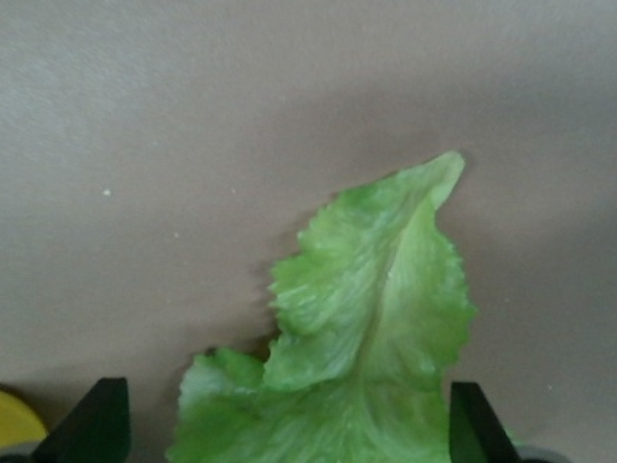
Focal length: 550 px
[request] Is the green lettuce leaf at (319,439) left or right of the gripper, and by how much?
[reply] 0.7cm right
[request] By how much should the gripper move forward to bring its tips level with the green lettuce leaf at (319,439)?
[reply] 1.5cm
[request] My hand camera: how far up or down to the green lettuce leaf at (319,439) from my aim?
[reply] 2.3cm down
